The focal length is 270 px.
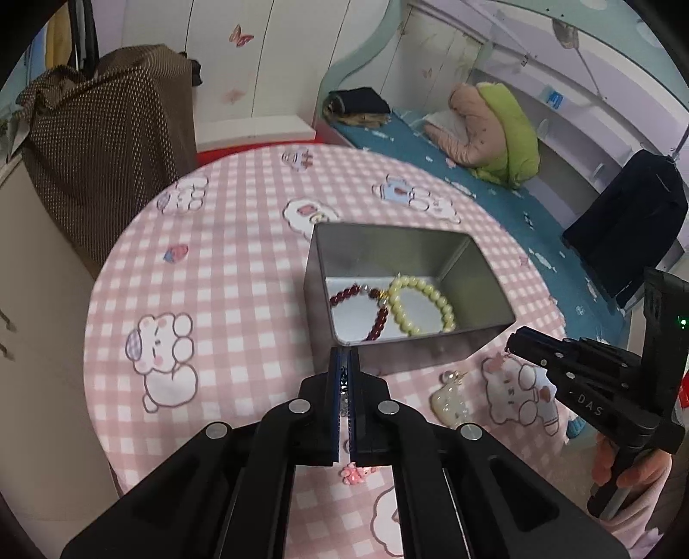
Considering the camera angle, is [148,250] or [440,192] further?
[440,192]

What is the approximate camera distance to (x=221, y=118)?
1.121m

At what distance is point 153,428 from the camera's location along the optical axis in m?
0.130

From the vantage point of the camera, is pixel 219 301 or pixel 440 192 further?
pixel 440 192

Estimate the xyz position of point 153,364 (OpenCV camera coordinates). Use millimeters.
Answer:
(-146, 57, 156)

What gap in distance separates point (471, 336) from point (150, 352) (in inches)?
9.38

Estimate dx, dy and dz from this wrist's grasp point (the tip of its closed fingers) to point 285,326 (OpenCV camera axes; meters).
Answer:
(-0.047, -0.005, 0.074)

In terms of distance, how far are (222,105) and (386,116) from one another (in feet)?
3.016

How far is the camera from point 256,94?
110.3cm

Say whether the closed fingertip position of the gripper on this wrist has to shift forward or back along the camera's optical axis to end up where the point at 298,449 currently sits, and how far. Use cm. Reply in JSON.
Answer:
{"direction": "back", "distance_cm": 6.5}

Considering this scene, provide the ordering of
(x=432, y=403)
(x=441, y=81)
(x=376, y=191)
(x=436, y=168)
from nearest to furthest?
(x=432, y=403) < (x=376, y=191) < (x=436, y=168) < (x=441, y=81)

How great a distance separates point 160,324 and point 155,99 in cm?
63.5

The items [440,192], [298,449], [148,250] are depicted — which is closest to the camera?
[298,449]

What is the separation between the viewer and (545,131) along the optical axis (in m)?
1.100

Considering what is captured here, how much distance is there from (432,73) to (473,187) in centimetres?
102.1

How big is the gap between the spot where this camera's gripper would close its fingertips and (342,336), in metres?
0.079

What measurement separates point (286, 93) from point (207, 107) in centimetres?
44.4

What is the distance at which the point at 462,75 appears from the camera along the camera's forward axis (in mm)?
1393

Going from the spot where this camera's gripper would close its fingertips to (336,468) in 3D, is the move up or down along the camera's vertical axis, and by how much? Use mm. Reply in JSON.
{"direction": "down", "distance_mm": 86}

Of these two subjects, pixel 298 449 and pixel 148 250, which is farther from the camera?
pixel 148 250

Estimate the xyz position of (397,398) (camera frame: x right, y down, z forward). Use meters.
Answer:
(0.039, 0.084, 0.189)

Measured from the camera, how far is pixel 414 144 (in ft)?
4.214

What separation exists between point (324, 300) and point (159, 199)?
0.884 feet

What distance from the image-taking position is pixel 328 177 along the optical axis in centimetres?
34.7

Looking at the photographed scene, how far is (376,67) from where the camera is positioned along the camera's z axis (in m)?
1.202

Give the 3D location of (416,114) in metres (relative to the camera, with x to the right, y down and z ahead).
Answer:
(0.474, -1.175, 1.476)

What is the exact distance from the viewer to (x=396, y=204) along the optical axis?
34.5cm
